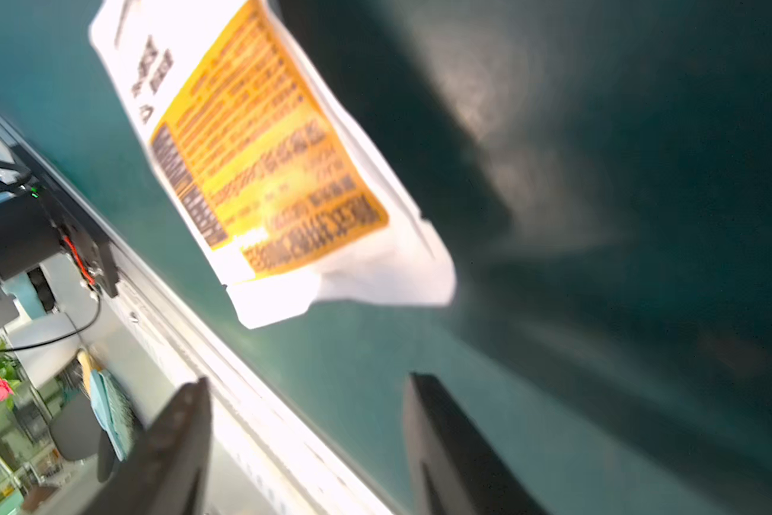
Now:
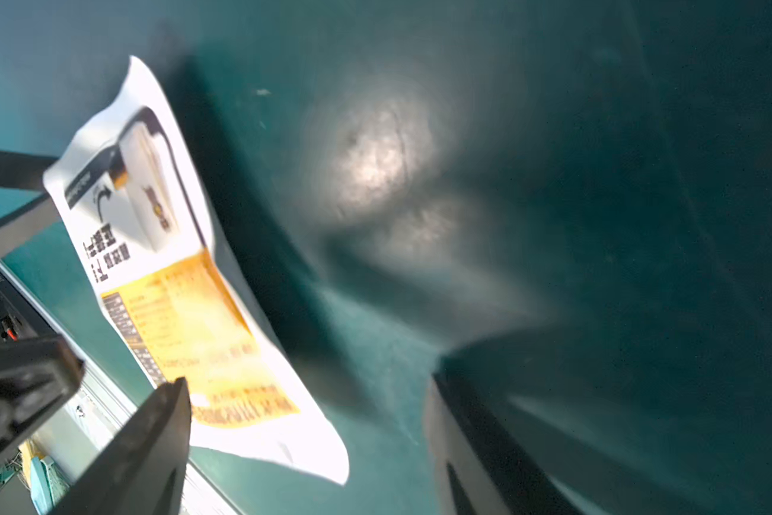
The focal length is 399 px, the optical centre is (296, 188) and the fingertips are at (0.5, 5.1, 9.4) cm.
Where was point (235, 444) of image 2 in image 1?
[297, 293]
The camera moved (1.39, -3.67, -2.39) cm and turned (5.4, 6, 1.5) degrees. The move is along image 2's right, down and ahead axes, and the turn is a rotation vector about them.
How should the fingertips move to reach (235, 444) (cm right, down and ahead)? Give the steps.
In image 1: (297, 293)
Lens distortion: small, but non-square pixels can throw off triangulation
Estimated depth ≈ 14.0 cm
Right of the camera ≈ -2.2 cm
Down from the camera ≈ 8.4 cm
From the fingertips = (right, down, depth) - fingertips = (-2.2, 8.4, 14.0) - (0.5, 5.1, 9.4) = (-2.7, 3.3, 4.6) cm
Between the fingers? no
